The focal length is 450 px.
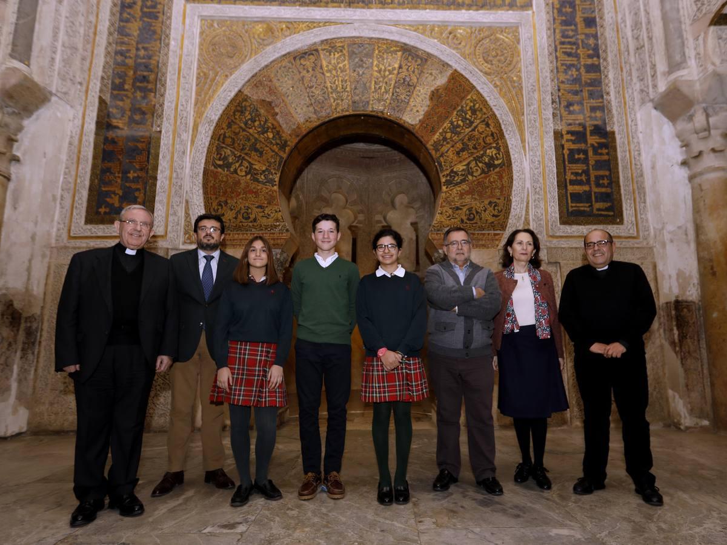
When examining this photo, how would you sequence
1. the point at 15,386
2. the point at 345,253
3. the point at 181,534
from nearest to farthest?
the point at 181,534 < the point at 15,386 < the point at 345,253

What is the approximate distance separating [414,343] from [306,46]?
4.26m

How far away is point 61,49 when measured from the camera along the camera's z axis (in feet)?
16.4

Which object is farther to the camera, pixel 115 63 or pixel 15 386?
pixel 115 63

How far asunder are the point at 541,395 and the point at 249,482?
1864 mm

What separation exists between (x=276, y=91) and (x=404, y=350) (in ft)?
12.8

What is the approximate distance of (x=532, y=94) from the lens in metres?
5.40

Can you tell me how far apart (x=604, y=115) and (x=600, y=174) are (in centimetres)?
73

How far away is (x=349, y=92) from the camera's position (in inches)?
210

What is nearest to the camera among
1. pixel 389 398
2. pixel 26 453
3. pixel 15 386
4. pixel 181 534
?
pixel 181 534

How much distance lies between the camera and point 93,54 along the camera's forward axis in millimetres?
5283

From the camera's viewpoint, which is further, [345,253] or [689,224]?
[345,253]

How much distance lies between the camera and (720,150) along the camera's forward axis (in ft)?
15.6

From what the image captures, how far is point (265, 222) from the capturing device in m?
4.93

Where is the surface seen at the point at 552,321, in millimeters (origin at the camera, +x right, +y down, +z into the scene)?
(1261, 331, 3045)

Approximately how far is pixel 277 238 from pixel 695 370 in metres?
4.56

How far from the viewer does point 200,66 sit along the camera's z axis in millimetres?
5383

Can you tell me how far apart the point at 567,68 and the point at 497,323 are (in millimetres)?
3992

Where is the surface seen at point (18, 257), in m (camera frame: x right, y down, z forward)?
(-3.59, -0.15, 4.62)

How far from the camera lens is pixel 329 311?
278cm

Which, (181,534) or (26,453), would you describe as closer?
(181,534)

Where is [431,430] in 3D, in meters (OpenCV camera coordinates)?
(0.70, 1.63, 4.69)

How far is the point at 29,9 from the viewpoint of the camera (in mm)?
4740
